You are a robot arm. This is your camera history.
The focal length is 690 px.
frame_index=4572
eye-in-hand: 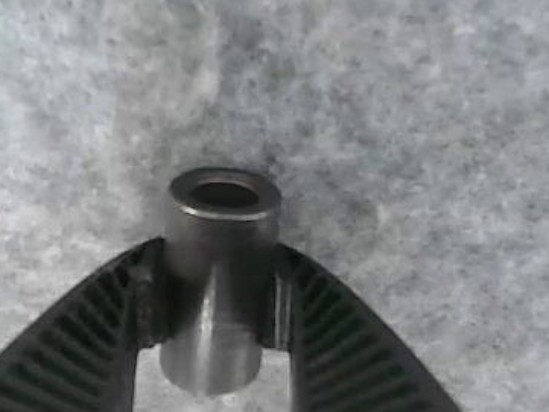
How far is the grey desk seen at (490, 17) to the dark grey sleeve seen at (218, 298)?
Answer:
Just about 63mm.
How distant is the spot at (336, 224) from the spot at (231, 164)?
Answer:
I get 22mm.
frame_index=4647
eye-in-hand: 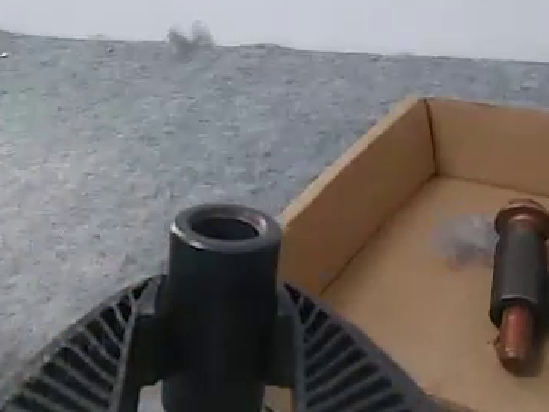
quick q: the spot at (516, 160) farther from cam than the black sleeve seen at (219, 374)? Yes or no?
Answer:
Yes.
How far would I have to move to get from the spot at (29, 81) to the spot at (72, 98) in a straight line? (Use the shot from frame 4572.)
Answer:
Approximately 8mm.
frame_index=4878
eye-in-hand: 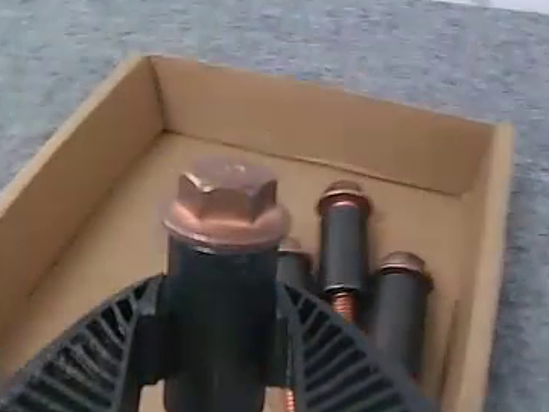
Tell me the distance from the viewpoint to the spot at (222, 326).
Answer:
It's about 114mm away.
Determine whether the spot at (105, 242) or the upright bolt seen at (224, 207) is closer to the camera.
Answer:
The closer one is the upright bolt seen at (224, 207).
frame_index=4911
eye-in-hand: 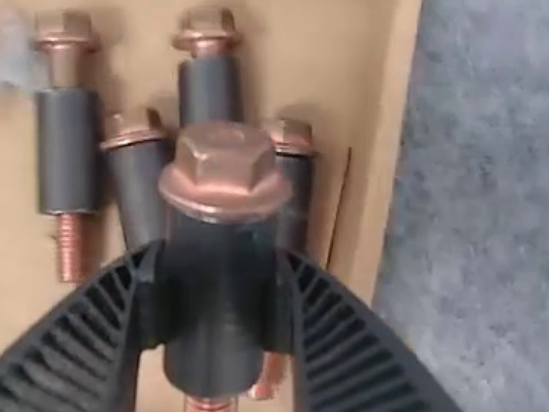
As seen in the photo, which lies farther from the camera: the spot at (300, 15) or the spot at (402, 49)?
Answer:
The spot at (300, 15) is the more distant one.
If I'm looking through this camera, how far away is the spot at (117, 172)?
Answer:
It's roughly 215mm from the lens.
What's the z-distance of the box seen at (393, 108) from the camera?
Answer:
192mm.
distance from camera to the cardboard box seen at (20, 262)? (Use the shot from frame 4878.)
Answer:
Depth: 246mm.
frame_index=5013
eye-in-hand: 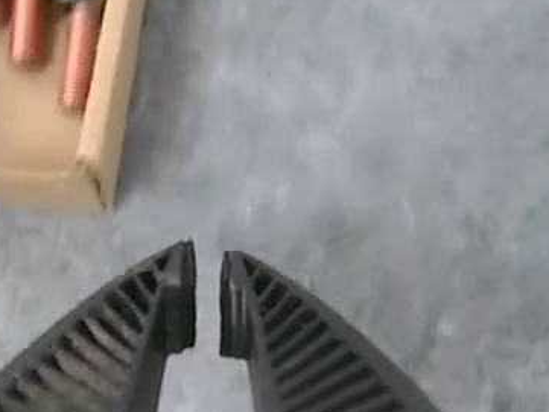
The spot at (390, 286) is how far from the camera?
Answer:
I'd estimate 200mm.
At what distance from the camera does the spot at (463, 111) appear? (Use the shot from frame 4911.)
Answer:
That's 220mm.
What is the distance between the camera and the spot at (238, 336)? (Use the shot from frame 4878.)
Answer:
Close to 115mm.
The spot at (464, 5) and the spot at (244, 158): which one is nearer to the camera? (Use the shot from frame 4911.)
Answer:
Going with the spot at (244, 158).
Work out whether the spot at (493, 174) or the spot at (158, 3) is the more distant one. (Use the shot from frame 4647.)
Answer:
The spot at (158, 3) is the farther one.
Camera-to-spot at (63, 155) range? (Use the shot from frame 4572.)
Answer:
It's about 120mm away.
